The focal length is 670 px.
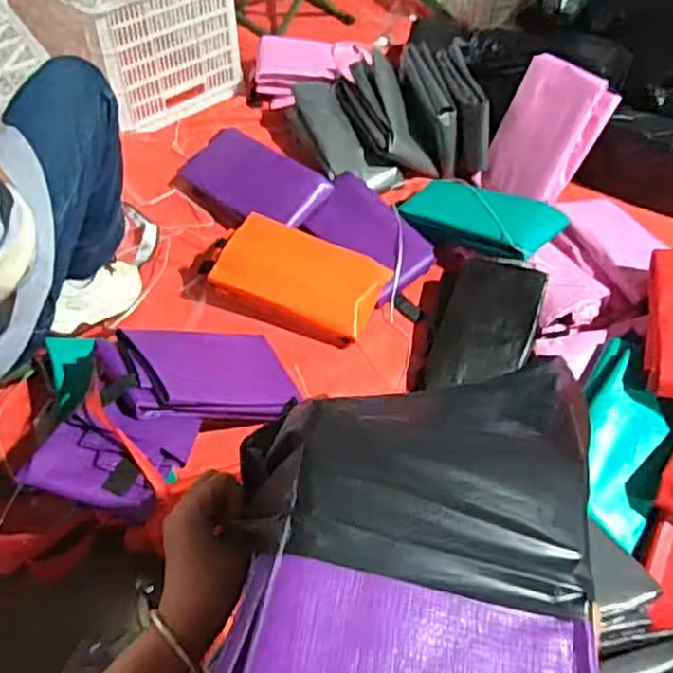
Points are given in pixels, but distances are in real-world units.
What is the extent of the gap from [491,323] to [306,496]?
92.6cm

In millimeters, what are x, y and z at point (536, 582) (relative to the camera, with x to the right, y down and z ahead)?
(107, 132, 357)

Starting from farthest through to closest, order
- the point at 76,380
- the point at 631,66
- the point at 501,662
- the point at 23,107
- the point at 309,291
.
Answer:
the point at 631,66 → the point at 309,291 → the point at 76,380 → the point at 23,107 → the point at 501,662

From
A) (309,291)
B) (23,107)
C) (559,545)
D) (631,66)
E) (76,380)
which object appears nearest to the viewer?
(559,545)

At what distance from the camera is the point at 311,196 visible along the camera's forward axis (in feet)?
4.683

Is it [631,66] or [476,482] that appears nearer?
[476,482]

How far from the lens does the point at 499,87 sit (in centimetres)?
163.8

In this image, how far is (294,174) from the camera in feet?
4.807

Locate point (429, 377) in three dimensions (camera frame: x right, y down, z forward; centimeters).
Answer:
(16.8, 7.6, 121.0)

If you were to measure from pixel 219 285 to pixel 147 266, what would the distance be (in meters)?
0.194

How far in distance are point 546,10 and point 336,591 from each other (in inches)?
62.48

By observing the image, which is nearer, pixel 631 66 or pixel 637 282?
pixel 637 282

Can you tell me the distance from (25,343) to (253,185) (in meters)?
0.727

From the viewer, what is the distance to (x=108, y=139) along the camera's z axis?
40.41 inches

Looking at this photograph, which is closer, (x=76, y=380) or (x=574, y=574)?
(x=574, y=574)

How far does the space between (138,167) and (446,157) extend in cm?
71.7

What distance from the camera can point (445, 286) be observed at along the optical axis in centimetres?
134.8

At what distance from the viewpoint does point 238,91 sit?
1792mm

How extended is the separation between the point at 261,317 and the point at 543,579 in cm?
99.5

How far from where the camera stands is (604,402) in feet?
3.667

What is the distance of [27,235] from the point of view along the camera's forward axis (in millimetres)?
673

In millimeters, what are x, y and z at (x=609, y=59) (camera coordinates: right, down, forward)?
(639, -644, 1591)

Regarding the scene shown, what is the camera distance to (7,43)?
4.407ft
